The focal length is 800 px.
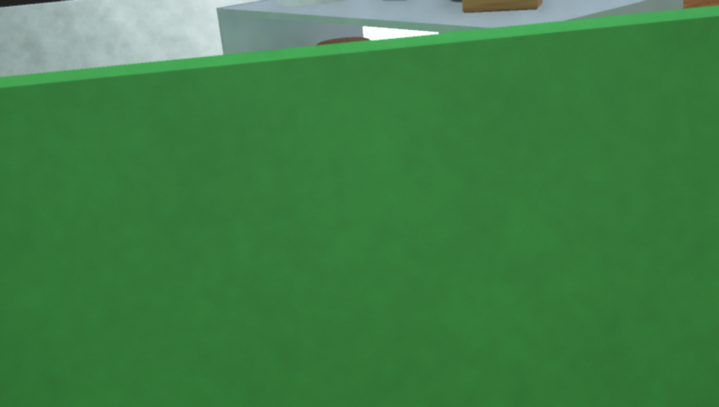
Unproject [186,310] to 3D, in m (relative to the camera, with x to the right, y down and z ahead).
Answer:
(-0.057, 0.035, 0.263)

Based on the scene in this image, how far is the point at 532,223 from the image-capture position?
0.258m

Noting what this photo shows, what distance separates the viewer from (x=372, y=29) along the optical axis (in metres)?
1.420

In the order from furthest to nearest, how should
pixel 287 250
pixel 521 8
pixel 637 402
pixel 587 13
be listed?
1. pixel 521 8
2. pixel 587 13
3. pixel 637 402
4. pixel 287 250

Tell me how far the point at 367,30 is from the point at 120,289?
3.978ft

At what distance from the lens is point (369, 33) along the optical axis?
1.422 m

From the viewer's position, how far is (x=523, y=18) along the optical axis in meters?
0.558

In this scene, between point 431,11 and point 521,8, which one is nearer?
point 521,8

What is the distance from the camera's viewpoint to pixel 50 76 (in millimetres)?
245

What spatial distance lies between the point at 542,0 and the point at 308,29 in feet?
1.089

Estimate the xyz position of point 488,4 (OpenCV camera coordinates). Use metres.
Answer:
(0.097, -0.150, 0.600)

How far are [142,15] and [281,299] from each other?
1237 millimetres

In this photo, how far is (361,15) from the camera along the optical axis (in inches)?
25.61

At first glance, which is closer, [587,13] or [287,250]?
[287,250]

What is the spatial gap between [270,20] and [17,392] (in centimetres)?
63.0

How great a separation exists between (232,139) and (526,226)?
98 mm

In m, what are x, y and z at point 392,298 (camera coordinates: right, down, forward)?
(0.011, 0.032, 0.265)

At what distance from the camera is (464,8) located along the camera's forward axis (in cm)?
60.7

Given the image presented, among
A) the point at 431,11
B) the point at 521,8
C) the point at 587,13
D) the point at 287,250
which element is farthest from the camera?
the point at 431,11

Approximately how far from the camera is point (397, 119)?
0.244 m

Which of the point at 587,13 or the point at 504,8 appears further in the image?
the point at 504,8

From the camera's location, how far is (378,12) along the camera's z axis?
66.1 centimetres

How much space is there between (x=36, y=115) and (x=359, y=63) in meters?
0.098
